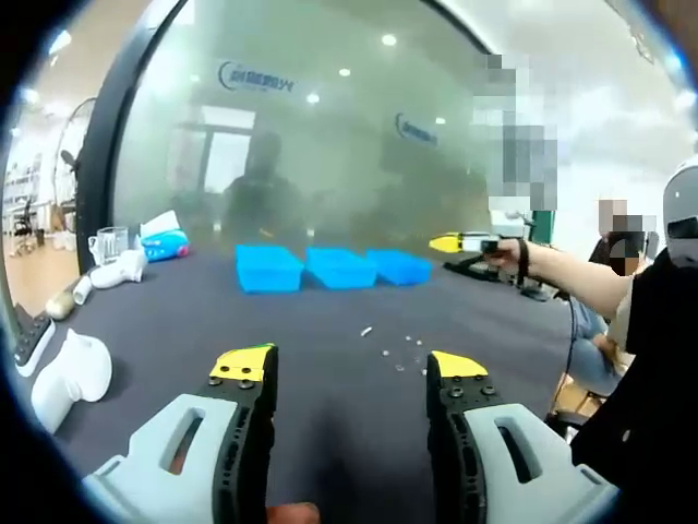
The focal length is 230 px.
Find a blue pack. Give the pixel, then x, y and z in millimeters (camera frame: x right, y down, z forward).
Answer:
[169,247], at (-443, -18, 420)

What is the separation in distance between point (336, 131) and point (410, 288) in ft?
1.73

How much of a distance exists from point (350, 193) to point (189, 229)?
519 millimetres

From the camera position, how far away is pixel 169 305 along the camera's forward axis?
0.869ft

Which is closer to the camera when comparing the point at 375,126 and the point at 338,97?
the point at 338,97

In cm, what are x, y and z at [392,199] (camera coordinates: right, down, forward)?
(13.5, -20.7, 83.6)

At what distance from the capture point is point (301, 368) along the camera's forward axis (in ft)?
0.72

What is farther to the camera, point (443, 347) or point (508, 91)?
point (508, 91)

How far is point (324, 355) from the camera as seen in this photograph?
251 mm

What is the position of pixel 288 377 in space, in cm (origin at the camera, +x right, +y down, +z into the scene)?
(-6.7, 12.2, 20.2)

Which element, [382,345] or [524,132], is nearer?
[382,345]

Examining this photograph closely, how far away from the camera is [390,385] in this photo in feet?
0.69

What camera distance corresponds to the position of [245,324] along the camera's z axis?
280 millimetres

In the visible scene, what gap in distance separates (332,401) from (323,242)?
596 millimetres

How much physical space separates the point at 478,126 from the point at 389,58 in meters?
0.64

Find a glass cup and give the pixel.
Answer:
(106,242)

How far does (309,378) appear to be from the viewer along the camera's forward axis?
8.13 inches

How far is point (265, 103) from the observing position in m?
0.53

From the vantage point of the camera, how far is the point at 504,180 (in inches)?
39.47
